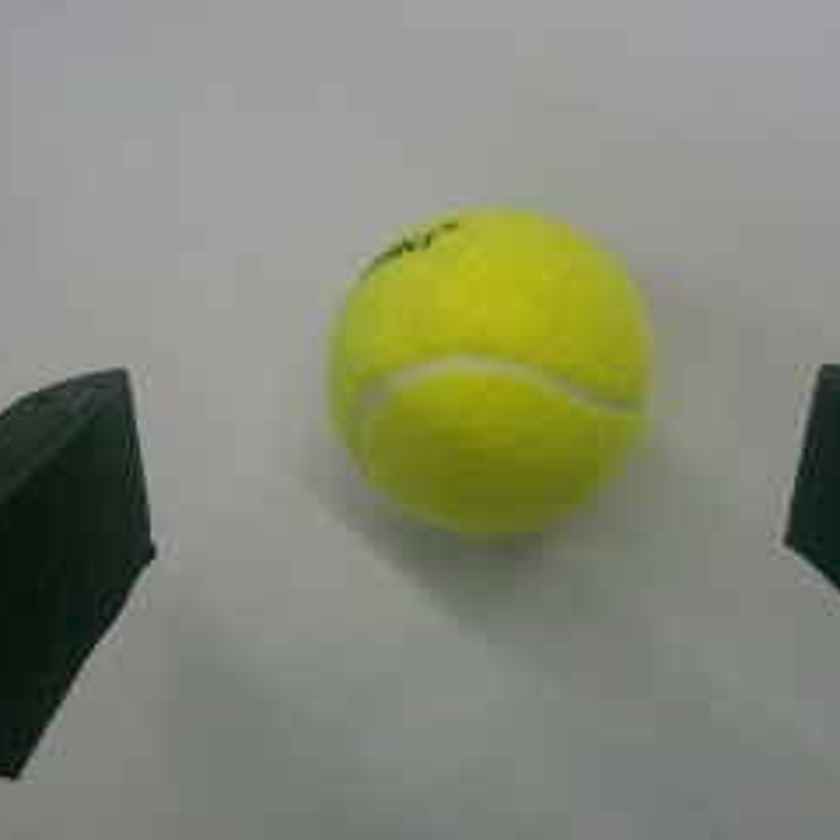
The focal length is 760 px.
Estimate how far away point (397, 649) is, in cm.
17.2
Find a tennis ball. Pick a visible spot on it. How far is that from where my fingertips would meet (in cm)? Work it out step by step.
Where the fingertips would meet: pixel (475, 463), depth ~ 11.2 cm
Tennis ball: pixel (491, 355), depth ~ 12.9 cm
Ahead = object depth - fingertip depth = 12.9 - 11.2 = 1.7 cm
Right of the fingertips ~ 0.4 cm
Down from the fingertips ~ -1.7 cm
Total distance = sqrt(ahead**2 + right**2 + down**2) = sqrt(1.7**2 + 0.4**2 + (-1.7)**2) = 2.4 cm
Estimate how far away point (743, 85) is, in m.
0.219
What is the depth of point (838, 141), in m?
0.205
